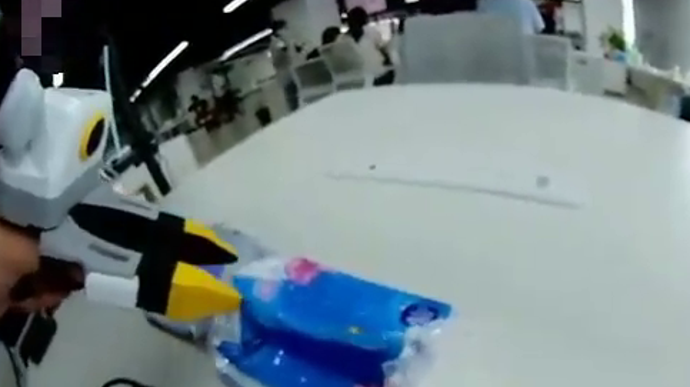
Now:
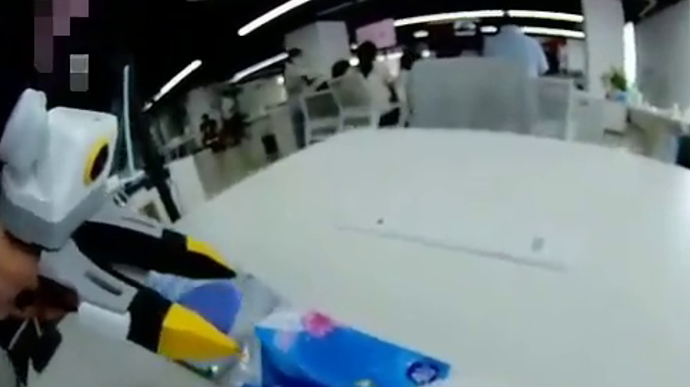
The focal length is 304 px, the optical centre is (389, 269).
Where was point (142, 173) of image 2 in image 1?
[128, 149]
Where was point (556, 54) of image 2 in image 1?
[552, 16]
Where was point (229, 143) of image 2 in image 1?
[223, 119]
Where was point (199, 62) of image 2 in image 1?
[186, 43]
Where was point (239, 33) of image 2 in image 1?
[224, 11]
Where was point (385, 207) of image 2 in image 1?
[377, 155]
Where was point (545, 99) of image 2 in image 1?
[542, 57]
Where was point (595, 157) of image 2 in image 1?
[596, 107]
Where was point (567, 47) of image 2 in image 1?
[563, 10]
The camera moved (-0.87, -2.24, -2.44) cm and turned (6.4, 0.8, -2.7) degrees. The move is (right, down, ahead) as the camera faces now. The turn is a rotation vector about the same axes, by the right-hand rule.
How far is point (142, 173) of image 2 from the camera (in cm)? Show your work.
Same point in image 1: (128, 149)
Lens distortion: too large to triangulate
Depth by eye ≈ 45.6 cm
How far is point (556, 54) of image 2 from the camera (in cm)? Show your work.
Same point in image 1: (552, 16)
Lens distortion: too large to triangulate
Depth by eye ≈ 340.8 cm
